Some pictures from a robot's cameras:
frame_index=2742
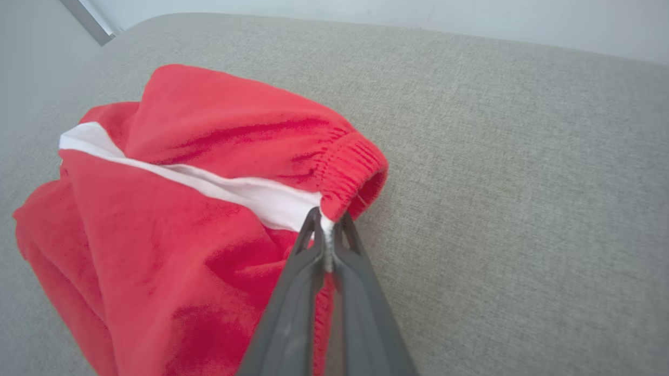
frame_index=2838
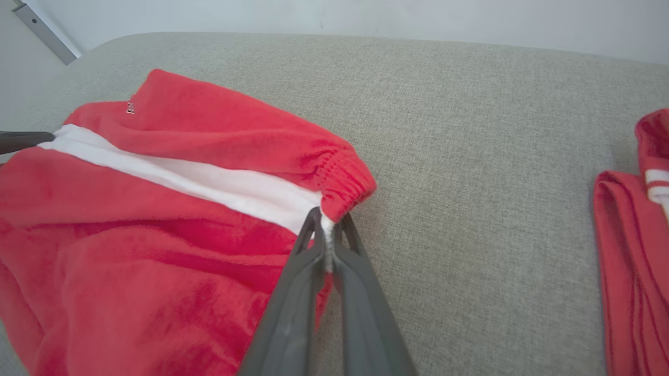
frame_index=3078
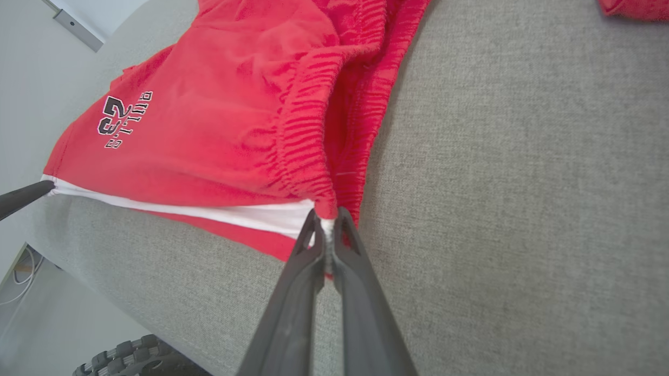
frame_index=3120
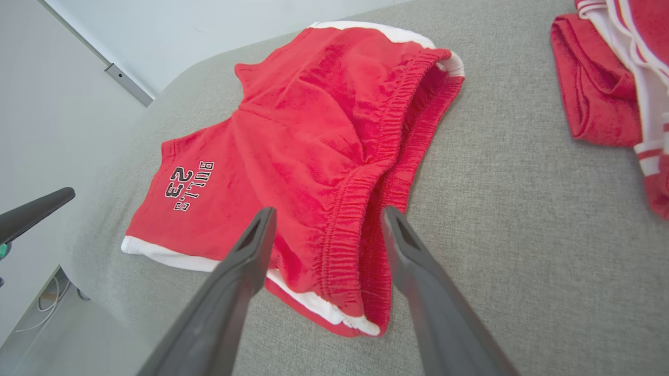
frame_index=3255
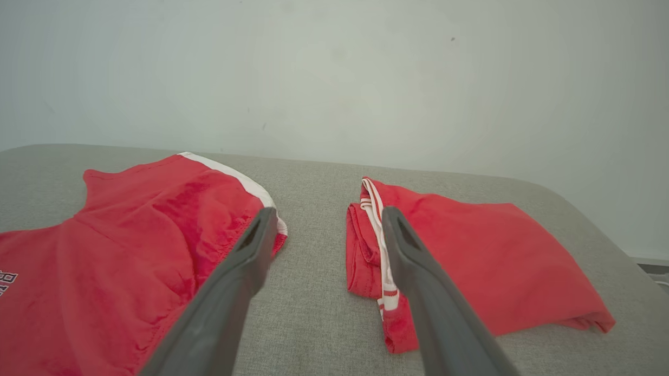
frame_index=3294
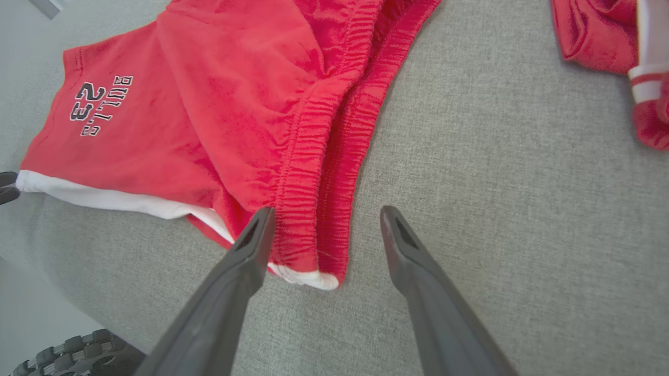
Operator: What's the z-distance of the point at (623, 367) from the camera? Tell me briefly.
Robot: Roughly 84 mm from the viewpoint.
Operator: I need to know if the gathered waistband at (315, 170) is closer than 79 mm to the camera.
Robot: no
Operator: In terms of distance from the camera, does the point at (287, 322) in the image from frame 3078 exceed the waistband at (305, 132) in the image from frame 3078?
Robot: no
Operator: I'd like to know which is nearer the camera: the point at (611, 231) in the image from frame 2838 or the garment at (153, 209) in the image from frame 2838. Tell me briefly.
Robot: The point at (611, 231) in the image from frame 2838, I think.
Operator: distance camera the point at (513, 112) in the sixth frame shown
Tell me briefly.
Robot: Estimated at 126 mm.
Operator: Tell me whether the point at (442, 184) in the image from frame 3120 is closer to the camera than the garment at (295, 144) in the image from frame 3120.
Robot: yes
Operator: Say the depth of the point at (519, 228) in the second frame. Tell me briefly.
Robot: It's roughly 129 mm from the lens.
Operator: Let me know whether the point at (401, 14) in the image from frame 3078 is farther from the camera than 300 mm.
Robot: no
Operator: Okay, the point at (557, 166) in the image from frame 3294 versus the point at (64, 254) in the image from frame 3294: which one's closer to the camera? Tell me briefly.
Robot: Looks like the point at (557, 166) in the image from frame 3294.
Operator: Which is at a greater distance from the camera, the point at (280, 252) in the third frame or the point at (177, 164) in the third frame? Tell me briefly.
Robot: Probably the point at (177, 164) in the third frame.
